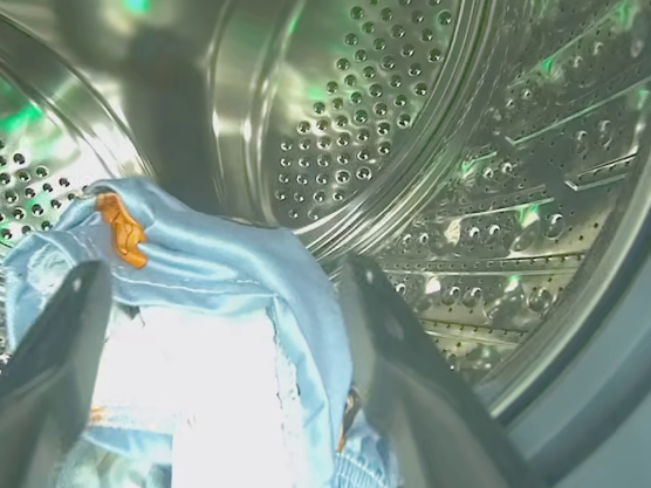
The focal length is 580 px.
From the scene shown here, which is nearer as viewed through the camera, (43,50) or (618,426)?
(618,426)

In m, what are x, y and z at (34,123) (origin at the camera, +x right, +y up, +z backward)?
(-0.215, 0.088, -0.393)

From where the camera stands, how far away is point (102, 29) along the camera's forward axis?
0.353 meters

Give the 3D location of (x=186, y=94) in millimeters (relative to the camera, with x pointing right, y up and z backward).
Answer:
(-97, 105, -387)

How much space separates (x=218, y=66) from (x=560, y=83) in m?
0.217

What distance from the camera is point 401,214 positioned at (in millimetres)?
477

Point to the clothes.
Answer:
[218, 313]

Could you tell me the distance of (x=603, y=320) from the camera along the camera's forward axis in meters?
0.175

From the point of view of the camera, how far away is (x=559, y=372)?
0.188m

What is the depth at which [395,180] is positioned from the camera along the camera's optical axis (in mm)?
475

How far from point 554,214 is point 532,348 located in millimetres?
167

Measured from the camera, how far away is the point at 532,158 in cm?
37.4

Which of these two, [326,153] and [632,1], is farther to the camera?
[326,153]

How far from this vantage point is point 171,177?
408 mm

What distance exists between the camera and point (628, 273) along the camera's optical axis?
0.168 metres

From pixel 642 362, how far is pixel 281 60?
1.005ft

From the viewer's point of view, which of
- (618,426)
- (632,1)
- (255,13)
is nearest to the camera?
(618,426)

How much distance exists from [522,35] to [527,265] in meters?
0.154
